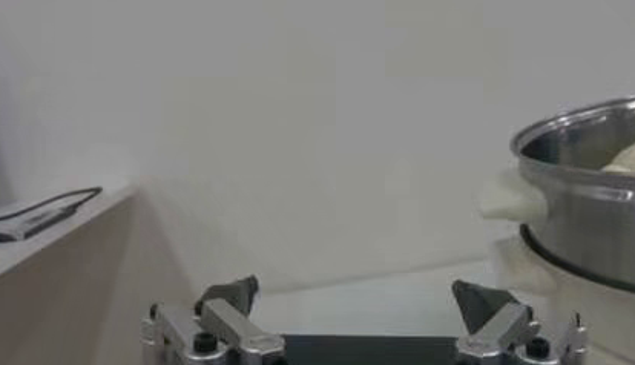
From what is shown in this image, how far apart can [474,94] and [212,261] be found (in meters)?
0.436

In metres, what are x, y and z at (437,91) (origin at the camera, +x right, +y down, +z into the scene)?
(0.158, -0.119, 0.650)

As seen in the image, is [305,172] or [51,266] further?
[51,266]

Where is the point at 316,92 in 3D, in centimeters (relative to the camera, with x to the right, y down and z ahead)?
(0.0, -12.0, 66.9)

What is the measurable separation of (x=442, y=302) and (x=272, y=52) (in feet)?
1.255

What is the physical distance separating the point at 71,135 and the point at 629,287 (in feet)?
2.279

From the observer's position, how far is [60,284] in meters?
0.776

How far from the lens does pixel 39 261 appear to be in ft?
2.527

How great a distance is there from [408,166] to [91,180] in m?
0.450

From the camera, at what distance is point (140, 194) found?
0.731m

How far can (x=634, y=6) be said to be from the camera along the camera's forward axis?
1.945ft

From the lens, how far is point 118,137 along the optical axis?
0.714 m

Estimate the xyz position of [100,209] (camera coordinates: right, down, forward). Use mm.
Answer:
(-264, 32, 626)

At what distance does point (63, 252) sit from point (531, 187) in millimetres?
677

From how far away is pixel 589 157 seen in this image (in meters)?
0.454

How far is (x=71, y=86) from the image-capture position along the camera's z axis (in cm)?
70.3

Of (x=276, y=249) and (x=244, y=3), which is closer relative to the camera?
(x=244, y=3)

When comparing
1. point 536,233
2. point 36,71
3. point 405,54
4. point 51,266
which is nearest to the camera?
point 536,233

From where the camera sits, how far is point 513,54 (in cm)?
62.6

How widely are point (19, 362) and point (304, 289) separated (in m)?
0.478

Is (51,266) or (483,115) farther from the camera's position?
(51,266)

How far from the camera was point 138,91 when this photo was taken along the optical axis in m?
0.695

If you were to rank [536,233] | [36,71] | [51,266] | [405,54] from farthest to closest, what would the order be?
[51,266] > [36,71] > [405,54] > [536,233]
